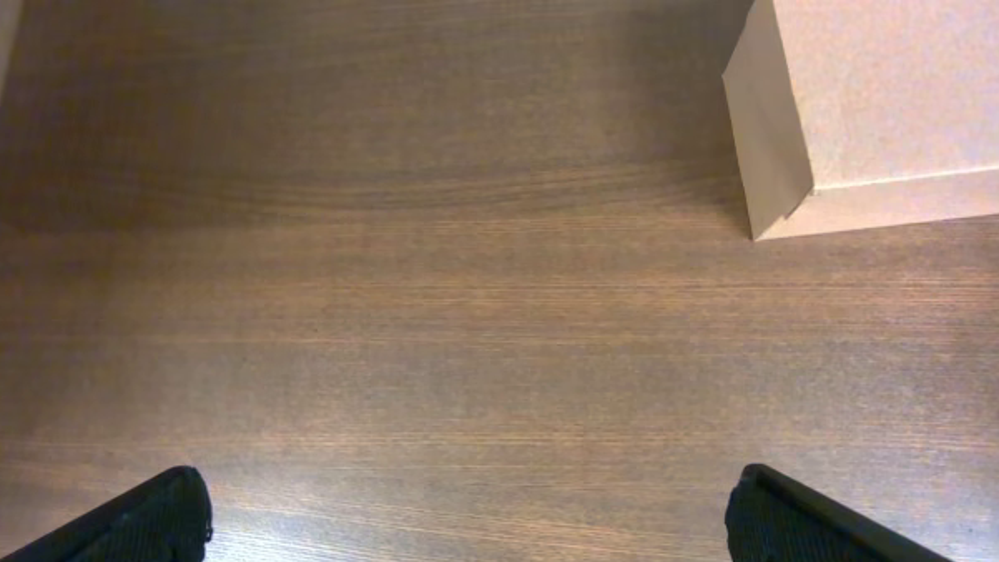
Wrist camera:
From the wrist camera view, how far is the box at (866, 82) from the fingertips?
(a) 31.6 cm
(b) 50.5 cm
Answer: (a) 31.6 cm
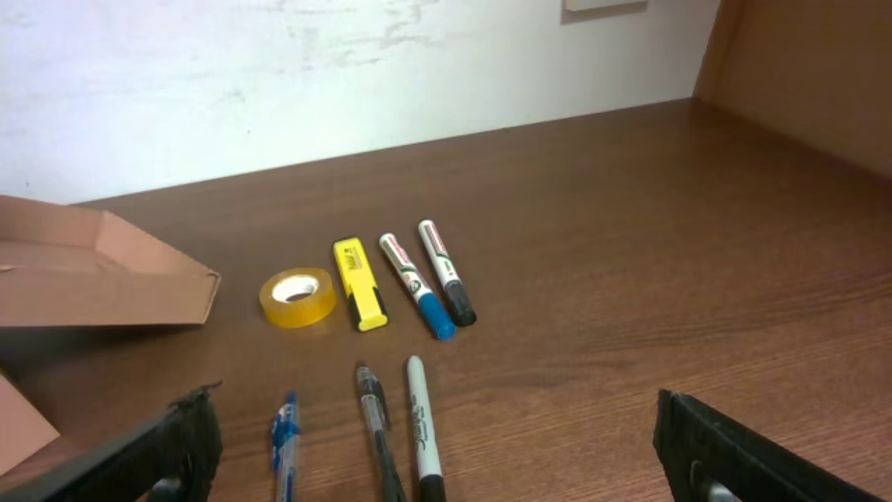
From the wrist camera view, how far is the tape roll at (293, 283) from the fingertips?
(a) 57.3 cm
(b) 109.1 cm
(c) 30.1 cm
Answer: (c) 30.1 cm
